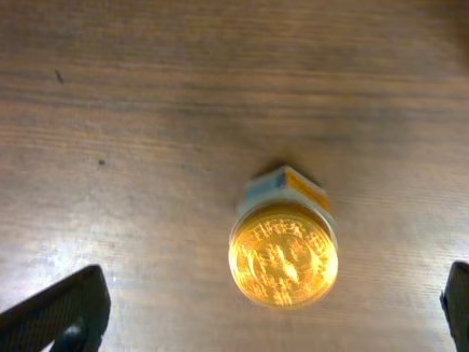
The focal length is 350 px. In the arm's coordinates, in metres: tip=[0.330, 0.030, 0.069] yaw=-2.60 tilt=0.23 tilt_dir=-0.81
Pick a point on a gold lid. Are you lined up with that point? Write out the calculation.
Gold lid: at (284, 254)
Where the gripper would land: (281, 238)
Offset right in the image ≈ 0.001 m
Offset up in the image ≈ -0.005 m
Image right, in the arm's axes = (cos(yaw), sin(yaw)) = (cos(-2.60), sin(-2.60)) = (-0.857, -0.516)
Image up, in the arm's axes = (-sin(yaw), cos(yaw)) = (0.516, -0.857)
Move = offset right * image right + offset up * image up = 0.001 * (-0.857, -0.516) + (-0.005) * (0.516, -0.857) = (-0.003, 0.004) m
Goal = tip + move = (0.330, 0.030) + (-0.003, 0.004) = (0.327, 0.034) m
Length of the move = sqrt((-0.003)^2 + 0.004^2) = 0.005 m
Lined up (within 0.02 m)? 0.005 < 0.02, so yes
